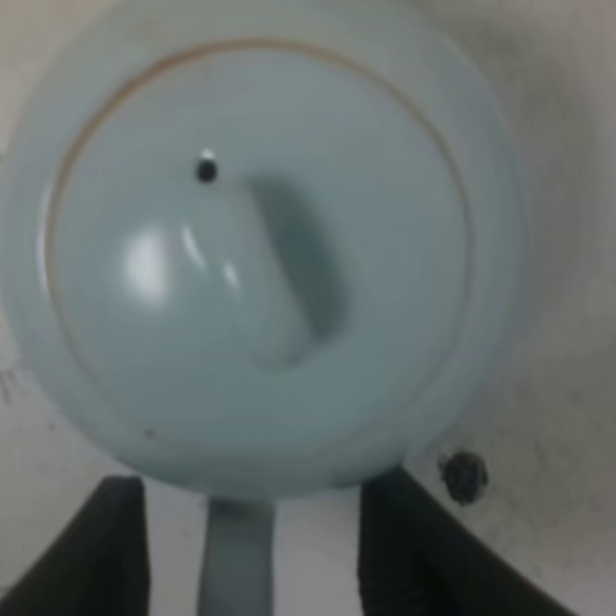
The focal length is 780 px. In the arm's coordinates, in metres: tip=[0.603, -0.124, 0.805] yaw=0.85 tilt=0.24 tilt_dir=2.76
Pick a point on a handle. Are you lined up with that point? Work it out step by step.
Handle: at (231, 234)
Where the gripper would land: (241, 411)
Error right in the image: about 0.000 m
Error up in the image: about 0.044 m
Image right, in the arm's axes = (cos(yaw), sin(yaw)) = (cos(0.85), sin(0.85)) = (0.660, 0.751)
Image up, in the arm's axes = (-sin(yaw), cos(yaw)) = (-0.751, 0.660)
Move = error right * image right + error up * image up = 0.000 * (0.660, 0.751) + 0.044 * (-0.751, 0.660) = (-0.033, 0.029) m
Goal = tip + move = (0.603, -0.124) + (-0.033, 0.029) = (0.570, -0.095) m
Length of the move = sqrt((-0.033)^2 + 0.029^2) = 0.044 m
Lined up (within 0.02 m)? 0.044 >= 0.02, so no
